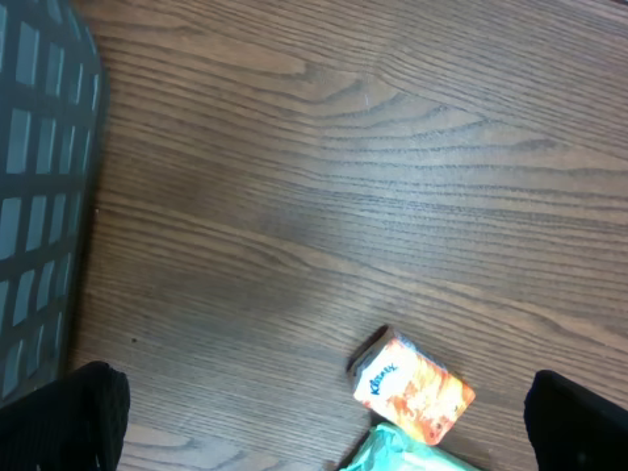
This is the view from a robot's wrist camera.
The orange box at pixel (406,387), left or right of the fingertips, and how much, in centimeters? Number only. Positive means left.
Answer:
-5.8
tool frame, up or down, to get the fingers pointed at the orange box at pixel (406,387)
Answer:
down
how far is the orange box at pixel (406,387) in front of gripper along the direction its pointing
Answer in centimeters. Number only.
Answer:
14.8
